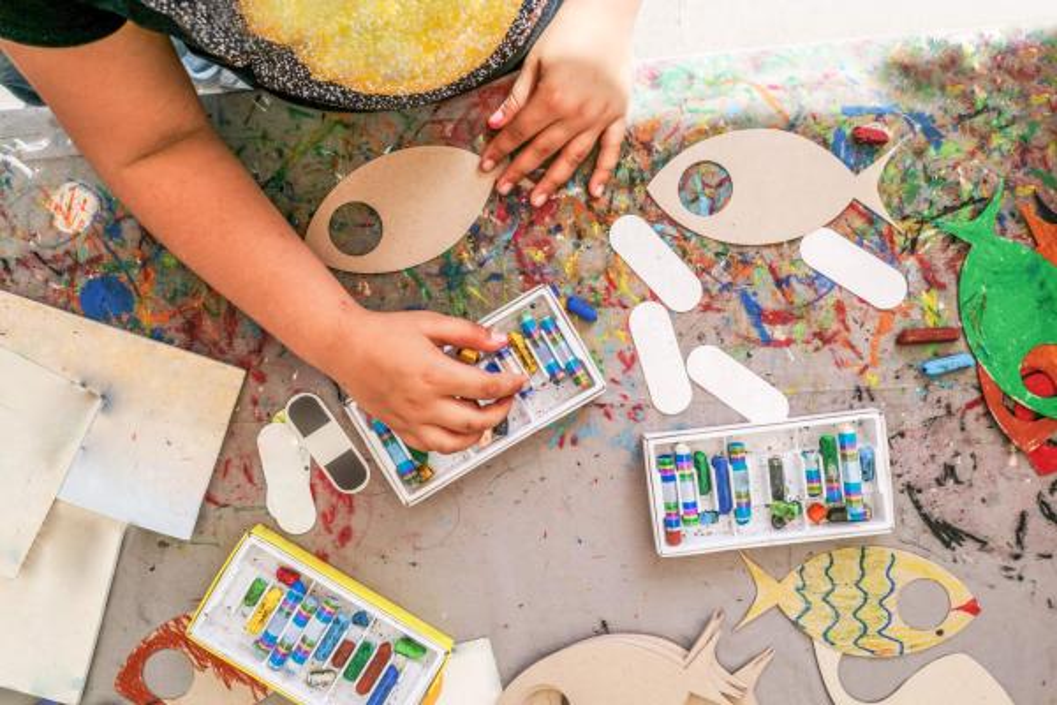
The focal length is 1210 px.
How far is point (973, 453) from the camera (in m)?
0.801
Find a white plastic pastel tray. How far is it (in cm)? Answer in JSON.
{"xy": [520, 413], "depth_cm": 79.1}
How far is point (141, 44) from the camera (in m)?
0.622
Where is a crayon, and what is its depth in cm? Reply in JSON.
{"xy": [851, 473], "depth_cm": 78.7}
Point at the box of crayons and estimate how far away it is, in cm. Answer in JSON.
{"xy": [529, 409], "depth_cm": 79.1}
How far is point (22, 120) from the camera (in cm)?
78.8
